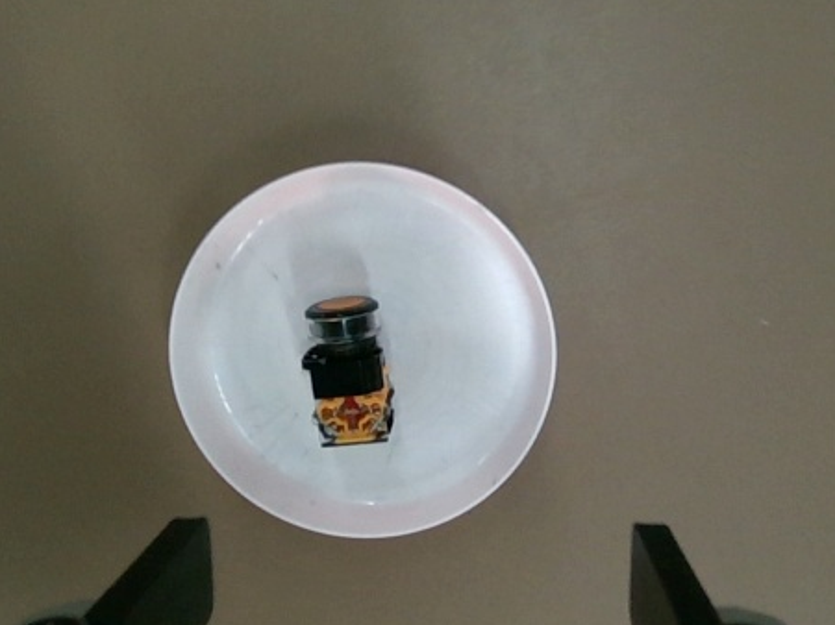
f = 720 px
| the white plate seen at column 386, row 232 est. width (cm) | 18.3 |
